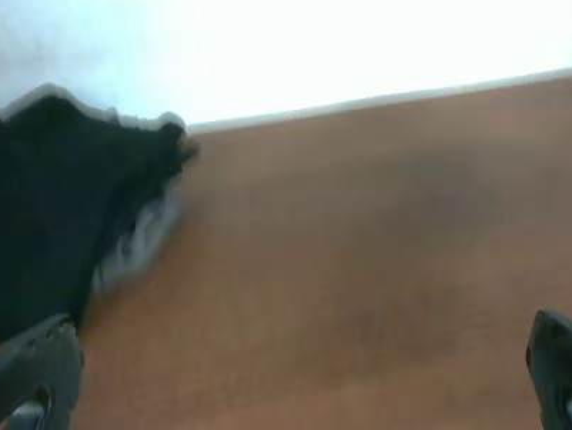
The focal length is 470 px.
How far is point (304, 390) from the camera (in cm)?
32.8
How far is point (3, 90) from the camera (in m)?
0.56
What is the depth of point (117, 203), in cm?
39.0
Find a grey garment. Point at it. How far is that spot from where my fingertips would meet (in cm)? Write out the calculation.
Where the fingertips would meet: pixel (303, 338), depth ≈ 9.5 cm
Grey garment: pixel (127, 263), depth ≈ 40.6 cm
Ahead = object depth - fingertip depth = 40.6 - 9.5 = 31.1 cm
Right of the fingertips ≈ -15.7 cm
Down from the fingertips ≈ 4.5 cm
Total distance = √(ahead² + right² + down²) = √(31.1² + (-15.7)² + 4.5²) = 35.1 cm
